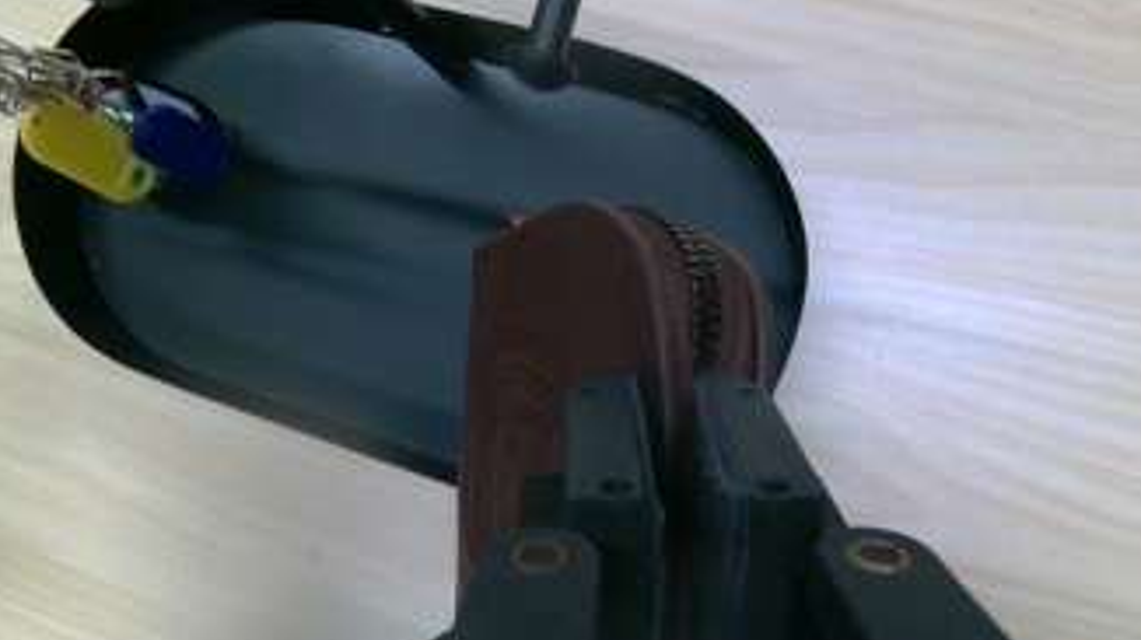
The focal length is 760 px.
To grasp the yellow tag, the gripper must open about 0.8 in.
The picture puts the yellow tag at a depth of 9.3 in.
